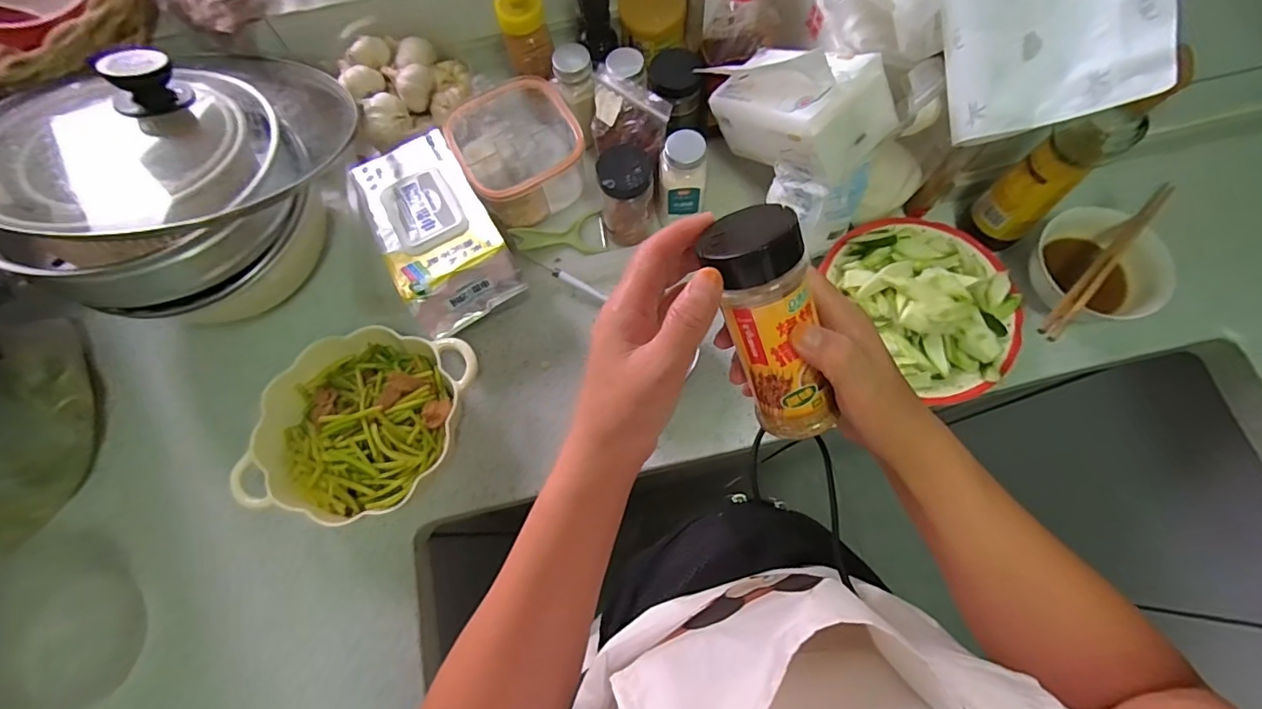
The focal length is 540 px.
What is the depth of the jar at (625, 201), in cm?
60.6
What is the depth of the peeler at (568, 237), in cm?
64.0
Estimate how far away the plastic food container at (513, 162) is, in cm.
64.1
